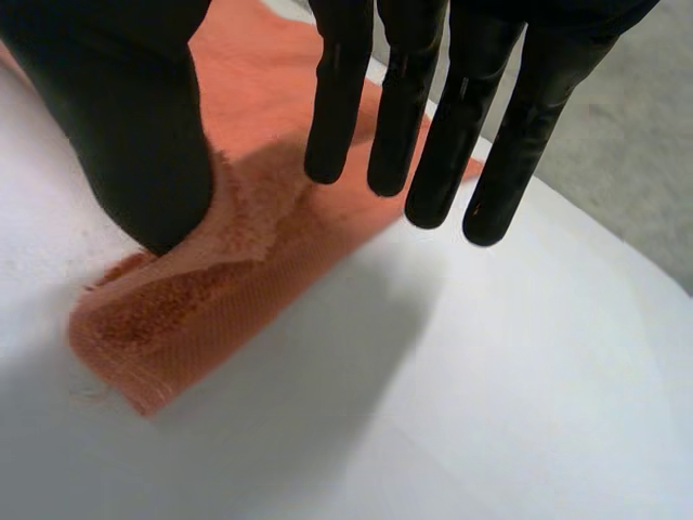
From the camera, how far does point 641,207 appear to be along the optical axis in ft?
1.83

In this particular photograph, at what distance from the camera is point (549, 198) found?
1.731ft

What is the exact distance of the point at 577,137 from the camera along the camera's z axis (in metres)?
0.56

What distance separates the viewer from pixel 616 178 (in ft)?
1.83

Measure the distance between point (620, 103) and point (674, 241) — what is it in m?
0.20

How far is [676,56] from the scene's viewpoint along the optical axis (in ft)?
1.60

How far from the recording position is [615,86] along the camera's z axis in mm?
520

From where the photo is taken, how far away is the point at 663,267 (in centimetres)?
57.4

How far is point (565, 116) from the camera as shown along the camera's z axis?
1.814ft

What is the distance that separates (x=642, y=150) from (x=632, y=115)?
0.149 ft

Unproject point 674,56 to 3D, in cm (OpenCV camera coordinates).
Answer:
(38.3, -23.1, 48.9)

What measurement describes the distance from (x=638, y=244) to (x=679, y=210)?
61 mm

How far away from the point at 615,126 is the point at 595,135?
2.4 centimetres

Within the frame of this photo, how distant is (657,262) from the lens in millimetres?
573

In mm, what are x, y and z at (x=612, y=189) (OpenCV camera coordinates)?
(359, -90, 563)

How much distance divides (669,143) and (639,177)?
4.9 centimetres

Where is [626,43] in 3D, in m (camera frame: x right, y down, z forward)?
(0.337, -0.252, 0.501)
